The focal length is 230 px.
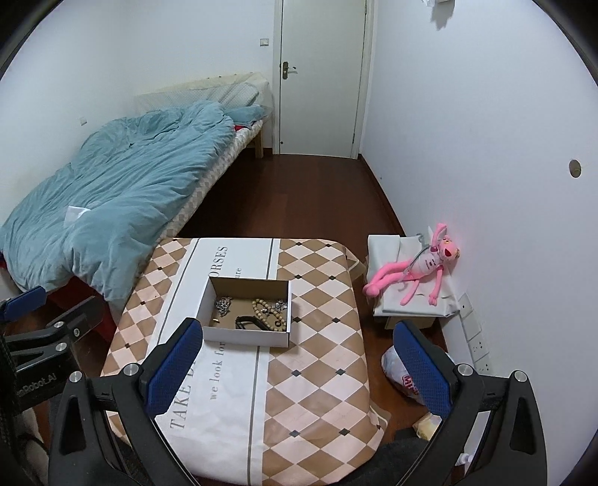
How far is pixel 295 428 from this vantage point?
31.3cm

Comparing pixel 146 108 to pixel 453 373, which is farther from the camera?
pixel 146 108

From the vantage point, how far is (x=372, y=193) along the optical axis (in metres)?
1.83

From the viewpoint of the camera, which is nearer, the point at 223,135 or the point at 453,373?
the point at 453,373

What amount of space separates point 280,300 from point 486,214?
0.73 metres

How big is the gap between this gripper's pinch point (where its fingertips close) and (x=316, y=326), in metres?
0.36

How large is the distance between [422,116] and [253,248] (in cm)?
110.6

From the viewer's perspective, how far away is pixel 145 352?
387 millimetres

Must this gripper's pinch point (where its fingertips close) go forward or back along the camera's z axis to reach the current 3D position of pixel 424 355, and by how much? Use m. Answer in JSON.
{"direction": "back", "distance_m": 0.052}

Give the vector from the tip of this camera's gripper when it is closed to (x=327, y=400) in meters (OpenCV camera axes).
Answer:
(0.053, 0.224, 0.222)

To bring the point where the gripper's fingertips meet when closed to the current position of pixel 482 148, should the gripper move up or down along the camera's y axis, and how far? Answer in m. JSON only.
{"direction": "up", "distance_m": 0.409}

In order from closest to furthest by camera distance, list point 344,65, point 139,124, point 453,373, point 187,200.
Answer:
point 453,373, point 187,200, point 139,124, point 344,65

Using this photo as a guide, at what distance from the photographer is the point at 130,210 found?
1.725ft

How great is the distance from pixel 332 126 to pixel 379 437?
2.46m

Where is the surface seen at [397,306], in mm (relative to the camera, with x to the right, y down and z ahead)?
(373, 195, 790)

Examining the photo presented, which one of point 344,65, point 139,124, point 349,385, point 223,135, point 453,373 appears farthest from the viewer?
point 344,65

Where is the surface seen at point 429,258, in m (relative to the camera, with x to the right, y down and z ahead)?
(0.537, 0.016, 0.829)

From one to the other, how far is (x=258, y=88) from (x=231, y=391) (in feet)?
7.36

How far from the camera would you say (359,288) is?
1.07 metres

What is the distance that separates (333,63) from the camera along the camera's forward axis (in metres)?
1.61

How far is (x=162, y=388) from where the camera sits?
64 mm

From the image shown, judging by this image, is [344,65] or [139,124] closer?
[139,124]

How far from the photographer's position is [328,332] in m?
0.46

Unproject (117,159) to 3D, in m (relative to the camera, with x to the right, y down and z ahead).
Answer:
(-1.181, -0.626, 1.072)

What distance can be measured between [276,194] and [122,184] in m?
1.16

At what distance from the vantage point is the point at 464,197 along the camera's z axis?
70.4cm

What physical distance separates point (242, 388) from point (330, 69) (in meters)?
2.44
